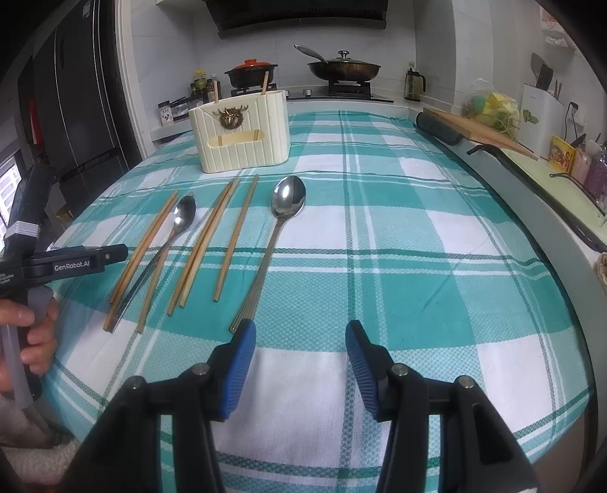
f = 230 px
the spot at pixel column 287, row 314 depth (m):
0.165
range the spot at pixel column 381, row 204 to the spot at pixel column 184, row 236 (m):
0.232
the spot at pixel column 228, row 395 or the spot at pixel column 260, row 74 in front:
spot at pixel column 228, row 395
